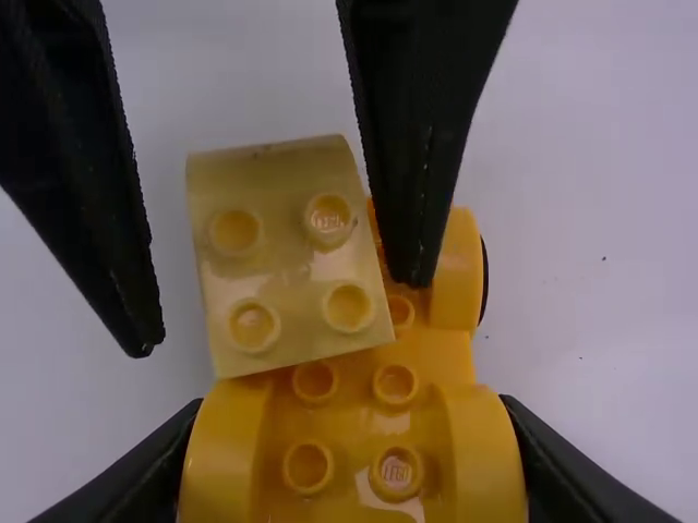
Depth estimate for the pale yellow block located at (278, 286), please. 7.6 cm, roughly.
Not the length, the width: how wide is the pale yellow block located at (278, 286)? 3.2 cm wide.
